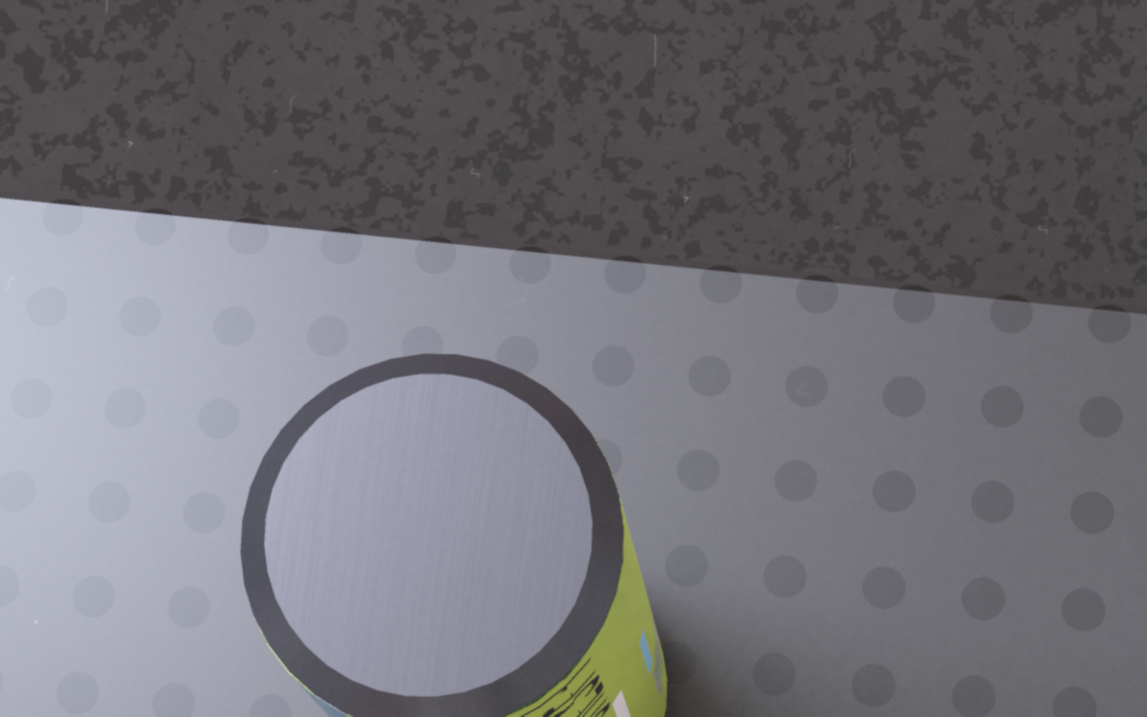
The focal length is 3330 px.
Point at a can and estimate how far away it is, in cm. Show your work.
Location: (449, 551)
Edges: (241, 535), (630, 535)
Apparent span = 630 - 241 = 389 px
Physical span: about 5.4 cm
Distance from the camera = focal length * physical span / apparent span = 3330 * 5.4 / 389 = 46.2 cm
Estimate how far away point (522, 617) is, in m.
0.450
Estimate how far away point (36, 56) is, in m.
1.315
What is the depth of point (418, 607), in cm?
45.2
